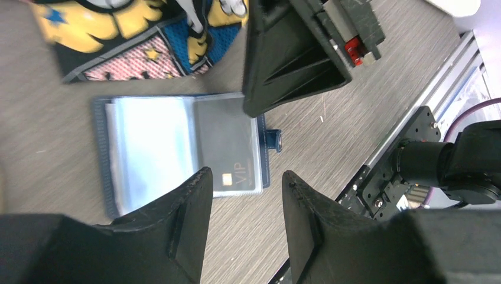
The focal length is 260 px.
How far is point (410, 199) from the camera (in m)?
0.40
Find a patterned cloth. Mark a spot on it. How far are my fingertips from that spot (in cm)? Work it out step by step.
Where the fingertips would meet: at (246, 174), depth ≈ 14.9 cm
Patterned cloth: at (119, 39), depth ≈ 20.2 cm
Forward = object depth - fingertip depth = 20.2 - 14.9 = 5.3 cm
Right of the fingertips ≈ -10.2 cm
Down from the fingertips ≈ -10.0 cm
Total distance = √(forward² + right² + down²) = √(5.3² + (-10.2)² + (-10.0)²) = 15.2 cm
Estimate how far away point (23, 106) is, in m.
0.19
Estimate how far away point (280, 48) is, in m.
0.15
